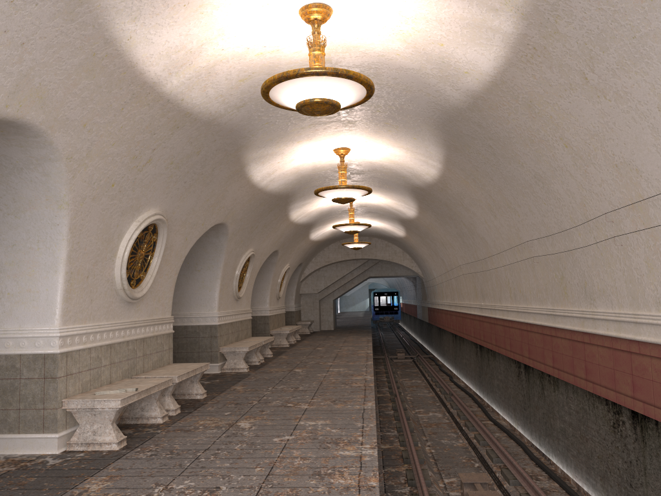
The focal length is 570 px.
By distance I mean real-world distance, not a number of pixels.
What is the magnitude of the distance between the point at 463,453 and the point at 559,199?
489cm

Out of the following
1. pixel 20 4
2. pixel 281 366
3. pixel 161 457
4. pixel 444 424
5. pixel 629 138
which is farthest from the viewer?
pixel 281 366

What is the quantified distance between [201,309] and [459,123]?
6851mm

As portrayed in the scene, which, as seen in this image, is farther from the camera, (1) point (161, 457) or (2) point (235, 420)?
(2) point (235, 420)

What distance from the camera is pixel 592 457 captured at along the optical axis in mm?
6809

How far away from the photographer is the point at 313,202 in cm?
1421

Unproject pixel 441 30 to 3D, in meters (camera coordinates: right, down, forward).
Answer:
(1.00, -1.95, 5.13)

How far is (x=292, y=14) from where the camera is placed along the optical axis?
5.16 metres

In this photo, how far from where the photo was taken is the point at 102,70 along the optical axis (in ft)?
15.4

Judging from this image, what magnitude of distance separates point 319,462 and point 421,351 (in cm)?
2106

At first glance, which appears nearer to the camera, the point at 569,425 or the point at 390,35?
the point at 390,35

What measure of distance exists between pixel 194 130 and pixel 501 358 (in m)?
7.69

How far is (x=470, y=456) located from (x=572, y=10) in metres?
7.22

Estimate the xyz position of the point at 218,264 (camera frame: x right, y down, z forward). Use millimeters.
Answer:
(-2264, 333, 11573)

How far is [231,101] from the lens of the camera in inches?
261

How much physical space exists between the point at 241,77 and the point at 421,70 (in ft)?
6.37

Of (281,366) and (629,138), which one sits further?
(281,366)

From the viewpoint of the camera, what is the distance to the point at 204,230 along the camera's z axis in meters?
9.60

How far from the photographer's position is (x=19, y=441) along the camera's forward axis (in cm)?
565

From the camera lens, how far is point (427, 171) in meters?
10.1

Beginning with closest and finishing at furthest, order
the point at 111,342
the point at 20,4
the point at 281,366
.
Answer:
the point at 20,4 < the point at 111,342 < the point at 281,366

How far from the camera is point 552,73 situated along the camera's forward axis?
188 inches

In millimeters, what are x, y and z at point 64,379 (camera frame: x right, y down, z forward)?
(-2691, 1331, 5800)
